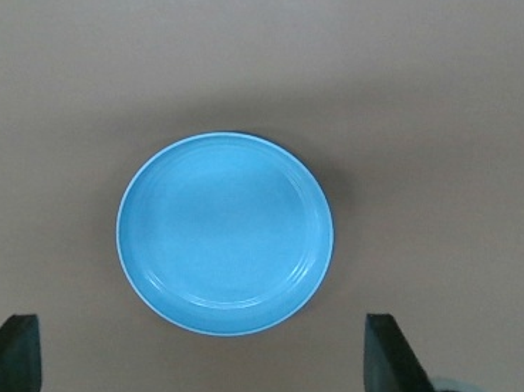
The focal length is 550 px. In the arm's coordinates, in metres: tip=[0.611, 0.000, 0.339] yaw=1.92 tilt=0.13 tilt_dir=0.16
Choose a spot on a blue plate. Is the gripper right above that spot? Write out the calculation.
Blue plate: at (225, 235)
Spot straight below the gripper: (236, 106)
Gap right in the picture ≈ -0.013 m
Gap up in the picture ≈ -0.122 m
Picture right, in the arm's axes = (cos(yaw), sin(yaw)) = (cos(1.92), sin(1.92)) = (-0.342, 0.940)
Picture up, in the arm's axes = (-sin(yaw), cos(yaw)) = (-0.940, -0.342)
Move = gap right * picture right + gap up * picture up = -0.013 * (-0.342, 0.940) + (-0.122) * (-0.940, -0.342) = (0.119, 0.030) m
Target = tip + move = (0.611, 0.000) + (0.119, 0.030) = (0.730, 0.030) m
Length of the move = sqrt(0.119^2 + 0.030^2) = 0.123 m
Lined up (within 0.02 m)? 0.123 >= 0.02, so no
